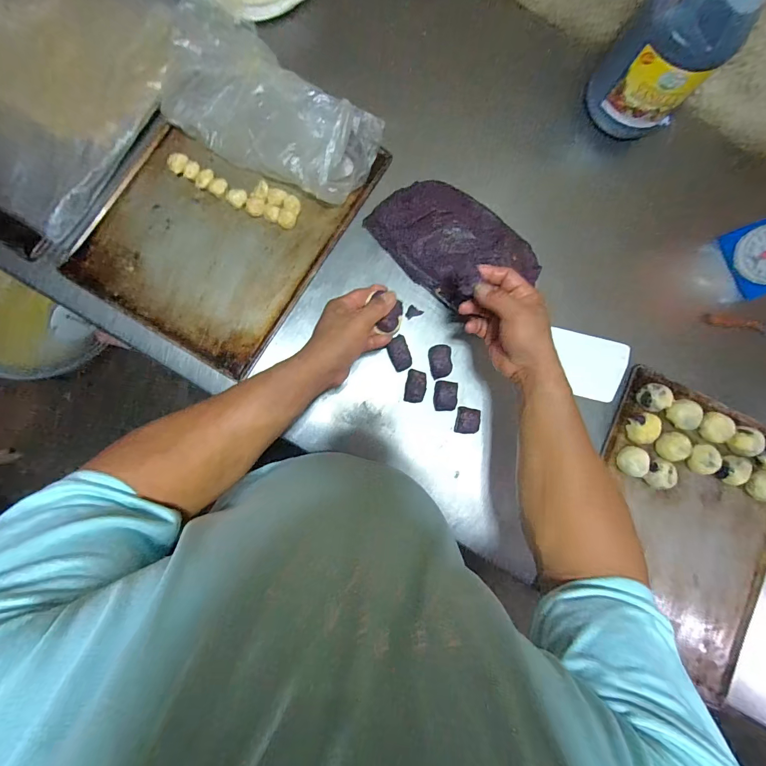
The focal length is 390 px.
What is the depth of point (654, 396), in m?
0.612
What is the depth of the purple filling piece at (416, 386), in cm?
61.3
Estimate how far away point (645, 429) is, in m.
0.609
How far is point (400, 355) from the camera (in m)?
0.608
